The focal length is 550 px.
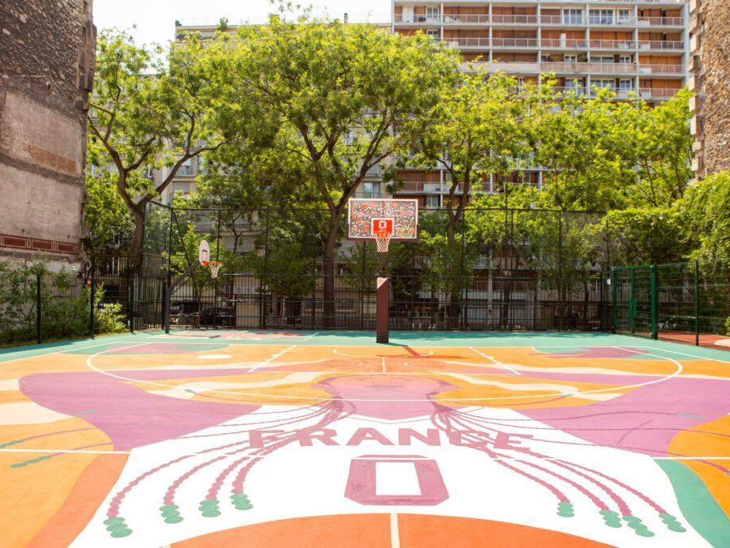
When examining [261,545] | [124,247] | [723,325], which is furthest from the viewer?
[124,247]

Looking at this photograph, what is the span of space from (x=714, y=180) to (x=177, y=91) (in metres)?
23.2

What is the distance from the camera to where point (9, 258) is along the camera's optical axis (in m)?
17.6

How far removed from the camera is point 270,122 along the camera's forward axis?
75.1 ft

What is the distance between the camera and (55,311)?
17119 mm

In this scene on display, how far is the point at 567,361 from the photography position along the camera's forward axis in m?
13.2

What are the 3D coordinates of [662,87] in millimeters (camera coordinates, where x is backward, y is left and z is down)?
(-56821, -31197, -19548)

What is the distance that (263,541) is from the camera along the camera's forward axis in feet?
11.8

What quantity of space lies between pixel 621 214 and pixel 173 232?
20463 mm

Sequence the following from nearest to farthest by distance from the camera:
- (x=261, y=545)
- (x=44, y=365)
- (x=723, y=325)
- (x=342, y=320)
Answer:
(x=261, y=545) → (x=44, y=365) → (x=723, y=325) → (x=342, y=320)

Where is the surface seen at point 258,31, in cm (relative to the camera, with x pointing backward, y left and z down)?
(-2427, 465, -1058)

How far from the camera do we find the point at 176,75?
83.6 feet

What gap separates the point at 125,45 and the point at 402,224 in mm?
16262

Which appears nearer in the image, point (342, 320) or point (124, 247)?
point (342, 320)

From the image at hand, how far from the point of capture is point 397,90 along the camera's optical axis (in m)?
22.5

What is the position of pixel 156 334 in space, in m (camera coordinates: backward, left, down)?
(-20.23, 7.55, 2.19)

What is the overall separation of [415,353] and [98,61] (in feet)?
68.0

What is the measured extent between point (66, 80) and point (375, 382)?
691 inches

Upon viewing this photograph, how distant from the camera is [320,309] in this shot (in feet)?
78.0

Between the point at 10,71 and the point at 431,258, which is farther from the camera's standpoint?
the point at 431,258

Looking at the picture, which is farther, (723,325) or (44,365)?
(723,325)

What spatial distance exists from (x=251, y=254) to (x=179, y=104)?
7.87 m

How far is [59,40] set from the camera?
65.4ft
